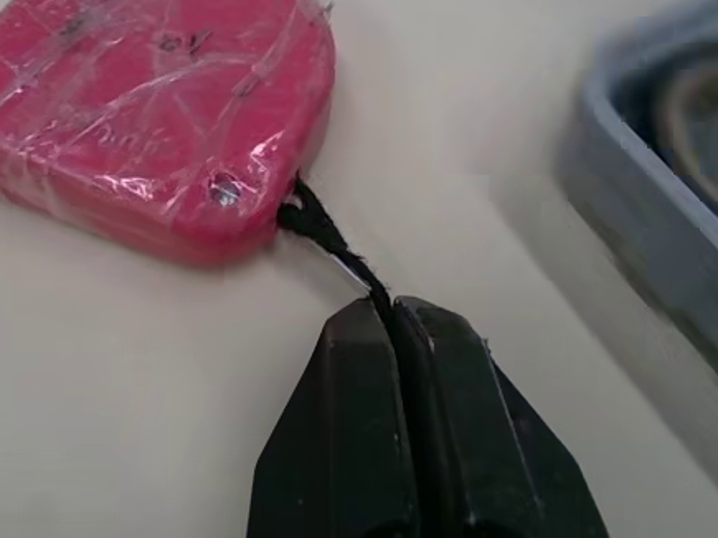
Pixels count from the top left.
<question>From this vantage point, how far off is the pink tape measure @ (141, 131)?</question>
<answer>I'd say 94 millimeters.</answer>
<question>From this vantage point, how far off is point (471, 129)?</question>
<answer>I'd say 120 millimeters.</answer>
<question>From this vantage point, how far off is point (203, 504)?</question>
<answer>I'd say 89 millimeters.</answer>
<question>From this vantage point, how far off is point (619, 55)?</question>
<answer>I'd say 108 millimeters.</answer>
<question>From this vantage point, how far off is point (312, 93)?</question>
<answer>I'd say 101 millimeters.</answer>
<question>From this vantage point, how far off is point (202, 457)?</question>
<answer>I'd say 91 millimeters.</answer>
